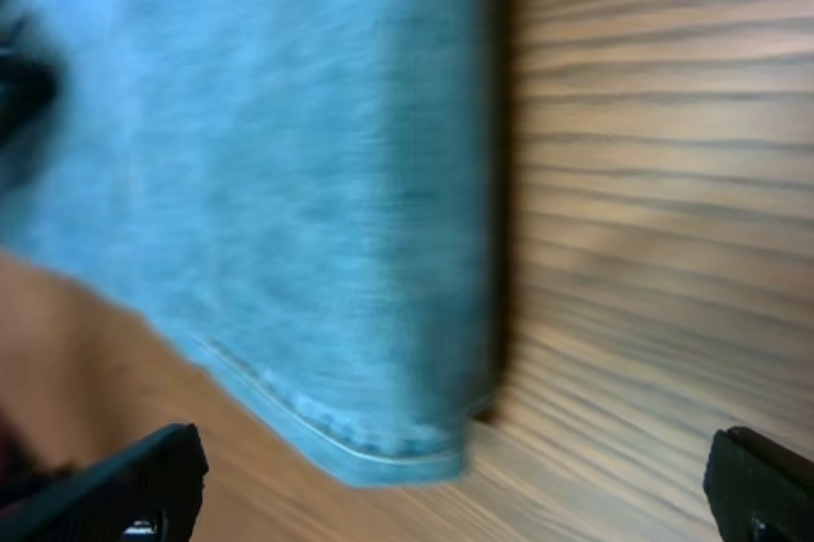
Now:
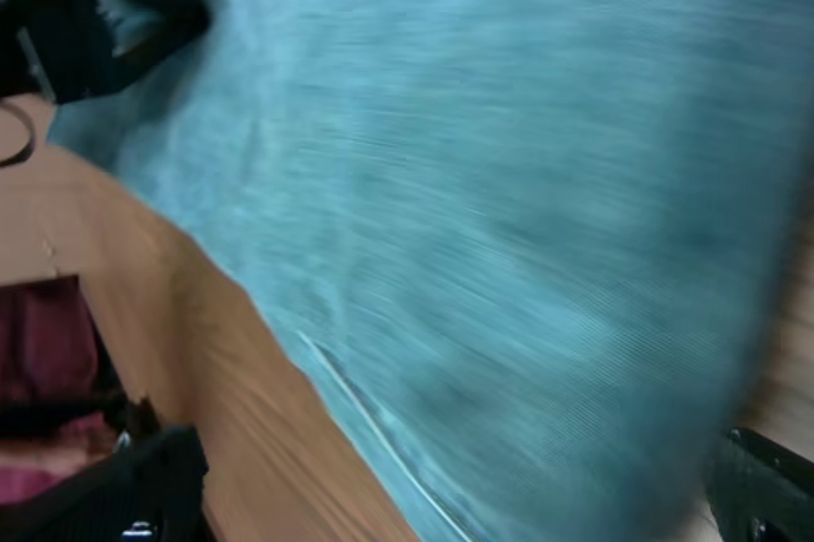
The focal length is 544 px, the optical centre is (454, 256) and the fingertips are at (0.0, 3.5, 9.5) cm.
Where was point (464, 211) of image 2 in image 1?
[284, 207]
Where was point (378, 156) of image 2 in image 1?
[221, 180]
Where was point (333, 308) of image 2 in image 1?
[211, 305]
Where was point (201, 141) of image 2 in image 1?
[71, 195]
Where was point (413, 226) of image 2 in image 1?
[255, 227]
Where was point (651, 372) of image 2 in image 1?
[415, 287]
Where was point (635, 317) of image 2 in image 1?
[397, 252]
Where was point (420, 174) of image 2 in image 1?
[253, 187]
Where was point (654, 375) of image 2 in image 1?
[418, 289]
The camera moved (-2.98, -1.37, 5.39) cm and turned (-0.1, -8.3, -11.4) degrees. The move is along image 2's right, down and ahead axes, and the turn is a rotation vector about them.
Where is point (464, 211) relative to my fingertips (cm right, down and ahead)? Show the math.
Same point in image 1: (284, 207)
Lens distortion: small
With the camera's turn undone = (284, 207) rotated by (0.1, 8.3, 11.4) degrees = (379, 184)
Shift in x = 379 − 464 = -85 px
Pixels from centre = 379 − 454 = -75 px
Depth = (focal length × move right − pixels from centre × move ahead) ÷ shift = (544 × (-2.98) − (-75) × 5.39) ÷ (-85) = (-1621.12 − (-404.25)) ÷ (-85) = -1216.87 ÷ (-85) = 14.3 cm
Right of the camera = (x − centre x) × depth ÷ focal length = (464 − 454) × 14.3 ÷ 544 = 0.3 cm
Down from the camera = (y − centre y) × depth ÷ focal length = (211 − 256) × 14.3 ÷ 544 = -1.2 cm
From the fingertips = (right, down, depth) − fingertips = (0.3, -1.2, 14.3) − (0.0, 3.5, 9.5) = (0.3, -4.7, 4.8) cm
Between the fingers? no
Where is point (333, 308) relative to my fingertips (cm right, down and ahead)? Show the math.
Same point in image 1: (211, 305)
Lens distortion: small
With the camera's turn undone = (211, 305) rotated by (0.1, 8.3, 11.4) degrees = (295, 263)
Shift in y = 263 − 308 = -45 px
Pixels from centre = 263 − 256 = 7 px
Depth = (focal length × move down − pixels from centre × move ahead) ÷ shift = (544 × (-1.37) − 7 × 5.39) ÷ (-45) = (-745.28 − 37.73) ÷ (-45) = -783.01 ÷ (-45) = 17.4 cm
Right of the camera = (x − centre x) × depth ÷ focal length = (333 − 454) × 17.4 ÷ 544 = -3.9 cm
Down from the camera = (y − centre y) × depth ÷ focal length = (308 − 256) × 17.4 ÷ 544 = 1.7 cm
From the fingertips = (right, down, depth) − fingertips = (-3.9, 1.7, 17.4) − (0.0, 3.5, 9.5) = (-3.9, -1.8, 7.9) cm
Between the fingers? no
